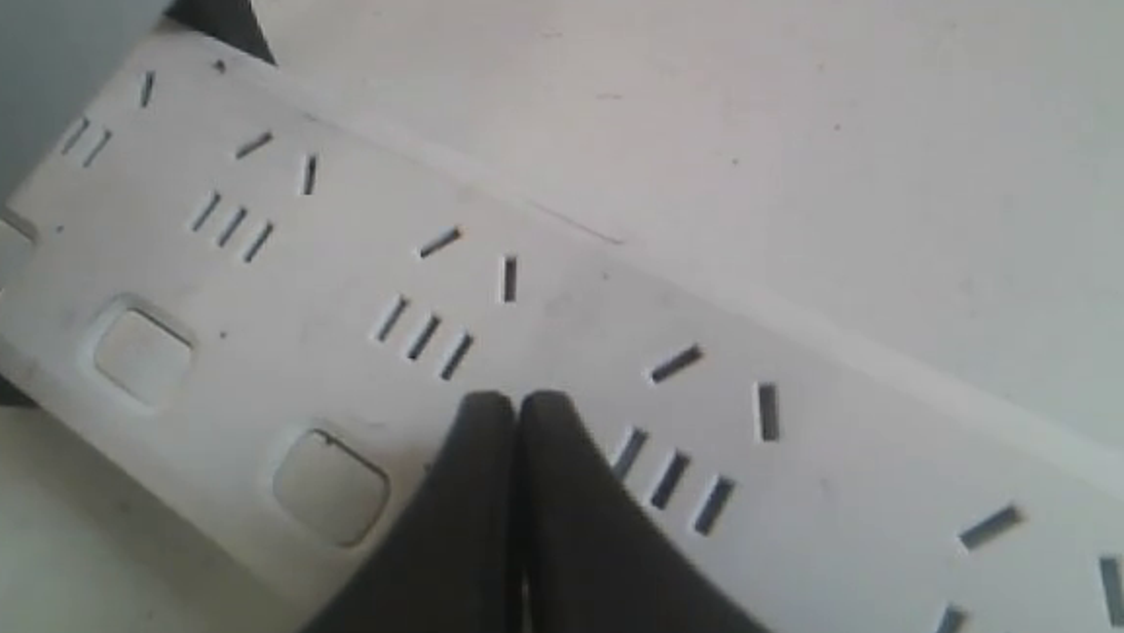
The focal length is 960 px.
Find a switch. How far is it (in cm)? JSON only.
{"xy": [330, 487], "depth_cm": 12.5}
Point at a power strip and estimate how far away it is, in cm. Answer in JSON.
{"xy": [252, 297], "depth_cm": 13.8}
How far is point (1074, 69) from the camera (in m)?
0.158
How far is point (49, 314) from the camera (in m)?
0.141
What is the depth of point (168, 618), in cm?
15.1
